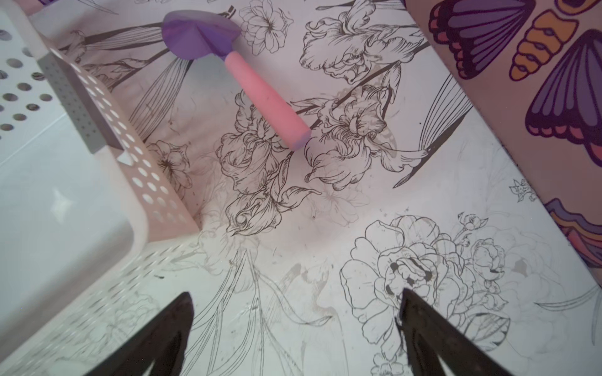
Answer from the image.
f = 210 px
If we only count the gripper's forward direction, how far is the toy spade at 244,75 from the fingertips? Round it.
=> 15 cm
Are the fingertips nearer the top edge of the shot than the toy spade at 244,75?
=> No
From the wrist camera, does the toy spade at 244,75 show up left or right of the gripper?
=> Left
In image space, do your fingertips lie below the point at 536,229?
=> Yes
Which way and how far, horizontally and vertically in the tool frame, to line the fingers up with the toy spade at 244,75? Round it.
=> 5 cm to the left; 8 cm up
